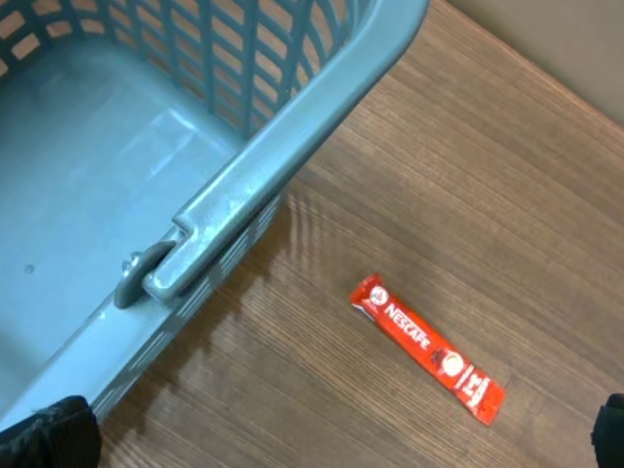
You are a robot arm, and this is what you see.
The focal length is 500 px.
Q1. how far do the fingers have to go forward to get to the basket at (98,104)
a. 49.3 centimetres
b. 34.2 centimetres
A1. b

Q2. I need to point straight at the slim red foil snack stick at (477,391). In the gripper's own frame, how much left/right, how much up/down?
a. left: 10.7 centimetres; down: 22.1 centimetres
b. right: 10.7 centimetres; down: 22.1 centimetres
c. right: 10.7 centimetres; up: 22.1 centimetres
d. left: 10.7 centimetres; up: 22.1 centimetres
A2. b

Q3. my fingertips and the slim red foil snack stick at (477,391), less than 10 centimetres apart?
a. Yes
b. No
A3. b

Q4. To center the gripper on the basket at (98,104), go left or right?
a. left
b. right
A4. a

